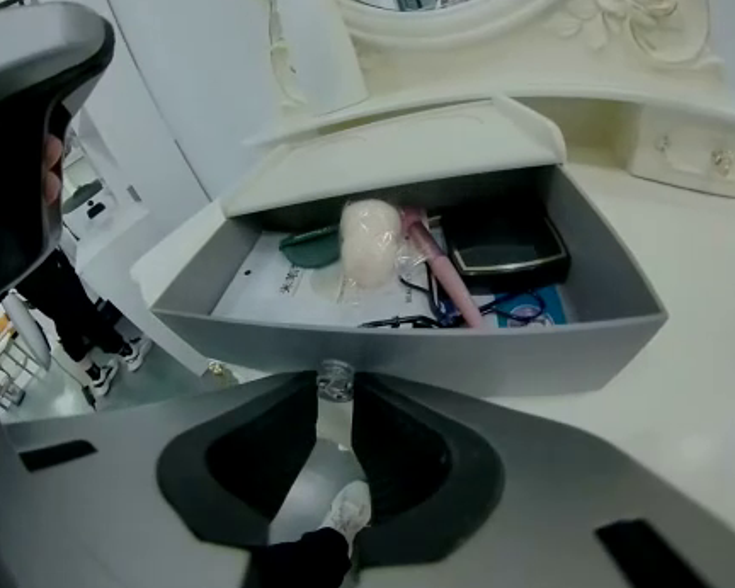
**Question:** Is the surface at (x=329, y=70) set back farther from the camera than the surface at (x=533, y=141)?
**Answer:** yes

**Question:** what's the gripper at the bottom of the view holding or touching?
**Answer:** the clear drawer knob

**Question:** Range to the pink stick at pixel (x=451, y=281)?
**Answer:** 13.4 cm

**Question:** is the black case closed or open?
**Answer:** closed

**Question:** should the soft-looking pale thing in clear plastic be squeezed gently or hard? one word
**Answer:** gently

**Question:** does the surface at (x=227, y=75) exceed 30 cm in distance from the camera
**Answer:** yes

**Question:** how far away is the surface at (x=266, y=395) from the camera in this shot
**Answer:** 8.3 cm

